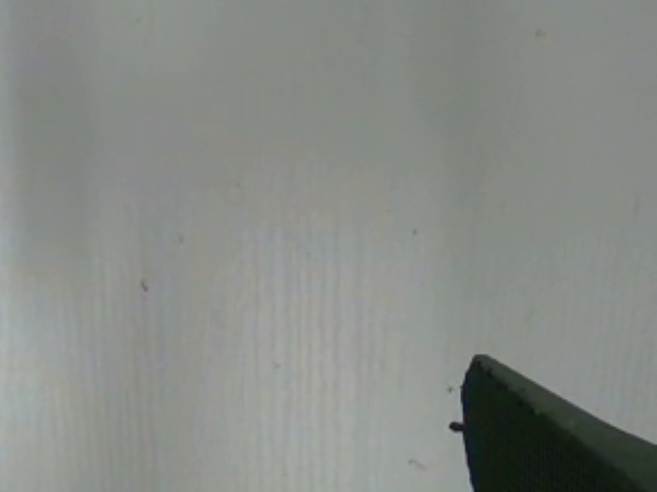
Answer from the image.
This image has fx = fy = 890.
1. what depth is the surface at (432,337) at
[cm]
32.0 centimetres
2. Looking at this photo, is the surface at (7,64) farther from the camera than the surface at (425,335)? Reply YES or NO.
NO
3. The surface at (10,134): more than 20 centimetres from the lens or not? Reply YES or NO.
YES
4. Estimate depth: the surface at (109,48). [cm]
27.1 centimetres
5. Estimate the distance from the camera to the table at (199,378). [cm]
29.7 centimetres
6. How far off is the surface at (308,53) from the table at (199,378)? [cm]
11.4 centimetres
7. Less than 20 centimetres from the camera: is that where the surface at (308,53) is? Reply YES or NO.
NO
8. need distance the surface at (10,134) to the surface at (425,335)
[cm]
15.7 centimetres
